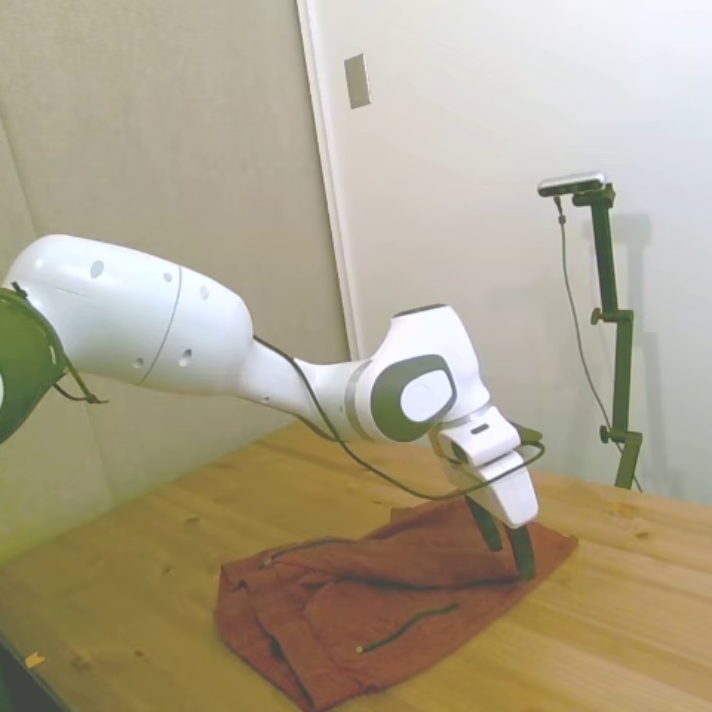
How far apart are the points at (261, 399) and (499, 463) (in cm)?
26.5
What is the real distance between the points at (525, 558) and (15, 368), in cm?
56.0
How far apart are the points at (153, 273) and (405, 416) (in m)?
0.27
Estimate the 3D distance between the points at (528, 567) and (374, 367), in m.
0.31
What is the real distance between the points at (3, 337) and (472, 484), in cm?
51.7
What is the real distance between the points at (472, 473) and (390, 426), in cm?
16.4
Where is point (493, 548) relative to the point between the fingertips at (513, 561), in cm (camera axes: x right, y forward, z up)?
-2.0, 3.6, 0.5
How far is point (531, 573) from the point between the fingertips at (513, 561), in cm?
4.9
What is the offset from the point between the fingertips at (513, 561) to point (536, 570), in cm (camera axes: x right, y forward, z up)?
1.6, -4.6, 0.6
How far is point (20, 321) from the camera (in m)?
0.38
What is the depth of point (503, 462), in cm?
63.2
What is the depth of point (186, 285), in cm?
46.9
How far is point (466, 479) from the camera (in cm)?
73.0
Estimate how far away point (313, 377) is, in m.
0.68
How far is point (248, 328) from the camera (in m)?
0.51
